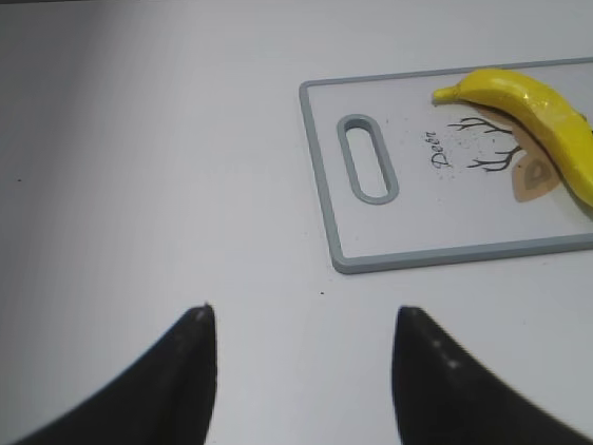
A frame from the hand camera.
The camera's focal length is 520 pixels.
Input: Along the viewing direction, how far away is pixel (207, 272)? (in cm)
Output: 39 cm
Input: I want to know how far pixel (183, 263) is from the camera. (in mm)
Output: 394 mm
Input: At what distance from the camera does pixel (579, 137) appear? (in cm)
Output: 42 cm
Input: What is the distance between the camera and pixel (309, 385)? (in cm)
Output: 34 cm
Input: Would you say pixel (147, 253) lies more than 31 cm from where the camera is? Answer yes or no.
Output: Yes
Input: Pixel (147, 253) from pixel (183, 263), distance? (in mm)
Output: 30 mm
